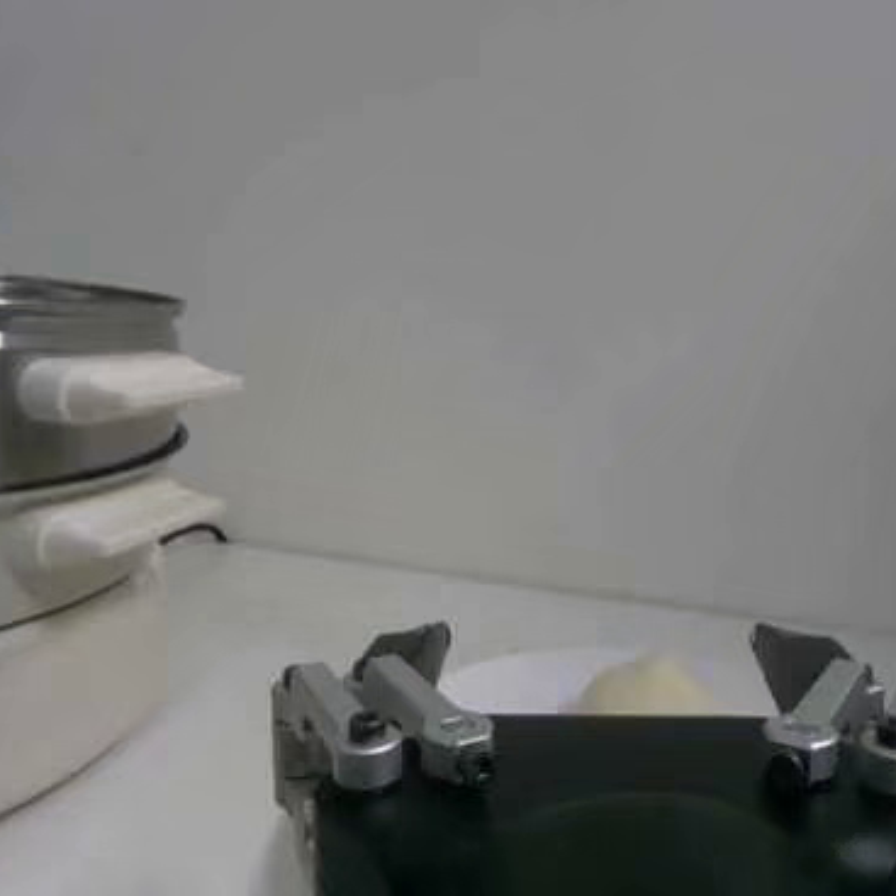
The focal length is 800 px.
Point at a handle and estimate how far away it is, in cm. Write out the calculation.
Position in the image: (79, 390)
Endpoints: (18, 392), (242, 384)
Apparent span = sqrt((242 - 18)^2 + (392 - 384)^2) = 224 px
True span: about 8.7 cm
Depth = focal length * true span / apparent span = 800 * 8.7 / 224 = 31.1 cm
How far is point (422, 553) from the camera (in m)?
0.695
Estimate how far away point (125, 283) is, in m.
0.685
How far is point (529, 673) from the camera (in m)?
0.468
